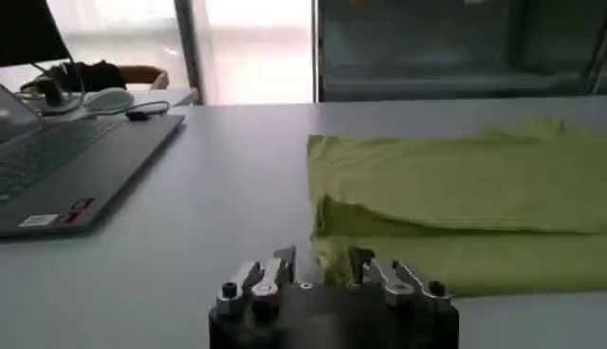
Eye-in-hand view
Has point [269, 164] got more than 20 inches of space between it and the camera?
no

Need the closer of point [266, 213] and point [489, 315] to the camera.
point [489, 315]

Is point [461, 222] nearer to the point the photo was taken from than point [108, 271]?
no

Would you say point [412, 229] sits under 7 inches away from the camera?
no

What is the distance between the camera and point [206, 236]? I need it in inches.
11.0 inches

If I drew a straight line from point [269, 164] to point [489, 315], how long would it be? I need it in inches.
11.4 inches

